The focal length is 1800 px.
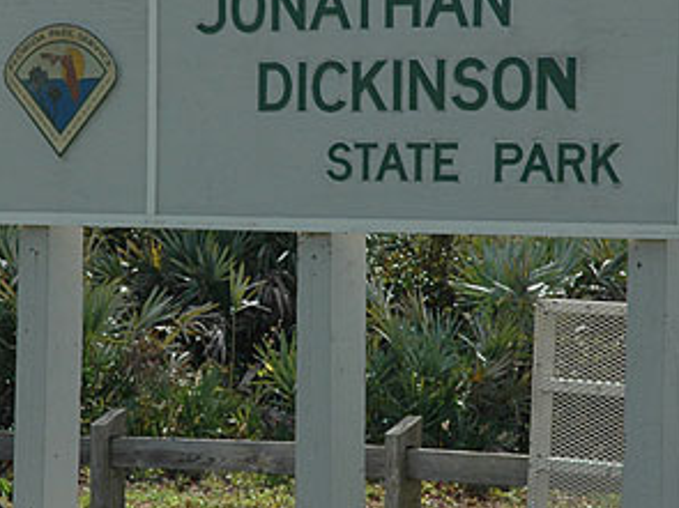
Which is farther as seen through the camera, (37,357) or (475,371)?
(475,371)

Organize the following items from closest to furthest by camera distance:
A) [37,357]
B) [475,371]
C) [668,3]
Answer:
[668,3] → [37,357] → [475,371]

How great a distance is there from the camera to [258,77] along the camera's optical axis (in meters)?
9.49

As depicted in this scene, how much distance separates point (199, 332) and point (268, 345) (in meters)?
1.12

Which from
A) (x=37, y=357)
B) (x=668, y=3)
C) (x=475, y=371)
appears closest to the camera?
(x=668, y=3)

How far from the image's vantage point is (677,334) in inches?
348

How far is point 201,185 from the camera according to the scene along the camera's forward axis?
31.5 feet

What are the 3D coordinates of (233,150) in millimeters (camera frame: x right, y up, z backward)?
(-563, 550, -9548)

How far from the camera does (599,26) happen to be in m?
8.83

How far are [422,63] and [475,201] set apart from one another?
76 cm

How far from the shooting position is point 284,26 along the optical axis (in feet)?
31.0

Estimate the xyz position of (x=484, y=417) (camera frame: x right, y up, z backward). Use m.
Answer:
(1.37, -1.55, -17.08)

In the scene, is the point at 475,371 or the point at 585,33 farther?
the point at 475,371

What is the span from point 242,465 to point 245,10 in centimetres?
408

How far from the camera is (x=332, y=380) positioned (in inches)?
377

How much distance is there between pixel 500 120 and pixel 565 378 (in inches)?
114

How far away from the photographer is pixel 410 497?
11.9 metres

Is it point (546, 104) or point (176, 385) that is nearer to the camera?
point (546, 104)

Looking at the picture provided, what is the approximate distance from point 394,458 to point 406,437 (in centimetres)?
18

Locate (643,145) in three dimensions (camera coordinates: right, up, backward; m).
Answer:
(1.46, 0.52, -8.73)

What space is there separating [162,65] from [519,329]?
318 inches

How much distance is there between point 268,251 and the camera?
2104 cm

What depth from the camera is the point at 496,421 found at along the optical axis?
17.0m
